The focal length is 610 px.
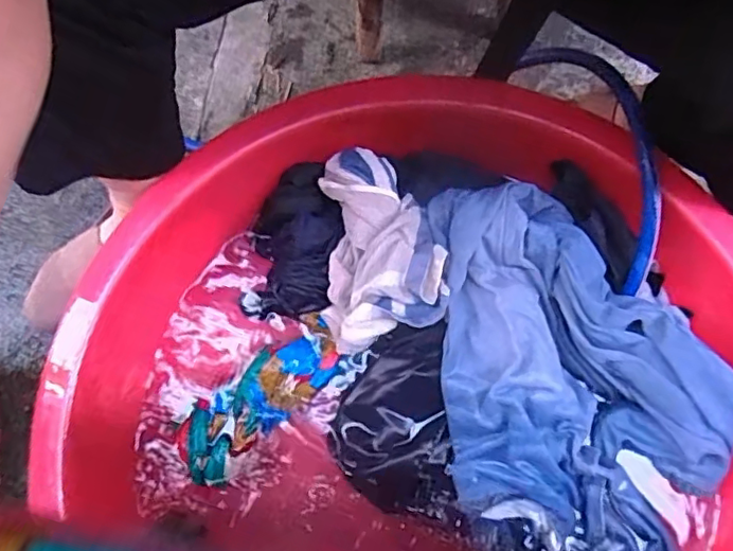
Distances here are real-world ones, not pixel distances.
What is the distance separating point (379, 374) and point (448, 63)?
0.406 meters

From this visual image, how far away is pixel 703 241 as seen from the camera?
571 mm

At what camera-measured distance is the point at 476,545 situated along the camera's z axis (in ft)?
1.966

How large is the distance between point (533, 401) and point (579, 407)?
0.042m

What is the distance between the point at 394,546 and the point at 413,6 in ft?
2.097

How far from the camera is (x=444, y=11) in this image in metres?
0.785

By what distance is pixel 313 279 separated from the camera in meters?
0.631

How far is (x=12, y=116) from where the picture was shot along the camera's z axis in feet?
0.911

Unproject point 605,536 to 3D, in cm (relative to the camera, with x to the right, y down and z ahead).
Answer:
(23.2, 25.4, 59.5)

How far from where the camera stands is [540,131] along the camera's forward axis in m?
0.599

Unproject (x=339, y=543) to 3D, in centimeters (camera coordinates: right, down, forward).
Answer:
(-2.7, 26.4, 60.4)

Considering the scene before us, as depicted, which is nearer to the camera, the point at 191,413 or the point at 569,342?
the point at 569,342

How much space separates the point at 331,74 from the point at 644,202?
0.414 meters

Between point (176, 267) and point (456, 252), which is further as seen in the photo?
point (176, 267)

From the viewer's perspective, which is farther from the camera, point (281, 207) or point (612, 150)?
point (281, 207)

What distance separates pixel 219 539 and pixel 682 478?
45.3 centimetres

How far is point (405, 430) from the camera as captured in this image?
2.020ft

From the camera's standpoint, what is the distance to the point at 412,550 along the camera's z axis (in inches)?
23.56

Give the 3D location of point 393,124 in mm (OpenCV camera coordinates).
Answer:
(28, -155, 627)

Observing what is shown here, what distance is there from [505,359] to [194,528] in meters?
0.350

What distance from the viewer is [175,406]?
647 millimetres
